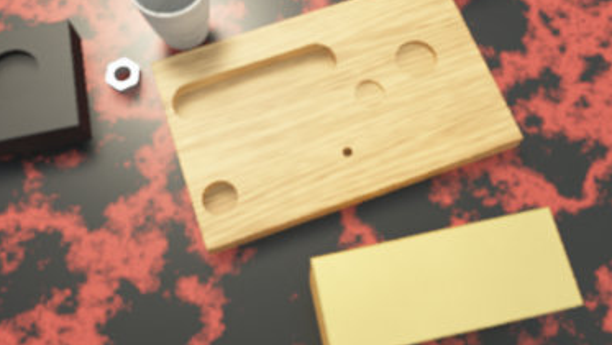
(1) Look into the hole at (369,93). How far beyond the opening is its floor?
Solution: Approximately 0.004 m
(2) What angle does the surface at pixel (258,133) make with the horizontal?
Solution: Approximately 0 deg
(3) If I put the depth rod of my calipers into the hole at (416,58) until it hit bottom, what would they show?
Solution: Approximately 0.006 m
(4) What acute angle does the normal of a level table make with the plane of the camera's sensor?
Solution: Approximately 73 deg
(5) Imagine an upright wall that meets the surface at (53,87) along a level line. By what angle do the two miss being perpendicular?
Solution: Approximately 0 deg
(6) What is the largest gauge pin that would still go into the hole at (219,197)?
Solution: Approximately 0.022 m
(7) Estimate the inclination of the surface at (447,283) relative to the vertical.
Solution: Approximately 90 deg
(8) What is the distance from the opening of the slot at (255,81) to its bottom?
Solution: Approximately 0.012 m
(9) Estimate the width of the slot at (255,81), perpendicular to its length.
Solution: Approximately 0.027 m
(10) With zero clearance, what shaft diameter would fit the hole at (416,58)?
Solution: Approximately 0.027 m
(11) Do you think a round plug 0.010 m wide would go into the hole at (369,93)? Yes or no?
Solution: Yes
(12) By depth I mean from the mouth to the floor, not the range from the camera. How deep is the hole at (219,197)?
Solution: Approximately 0.010 m
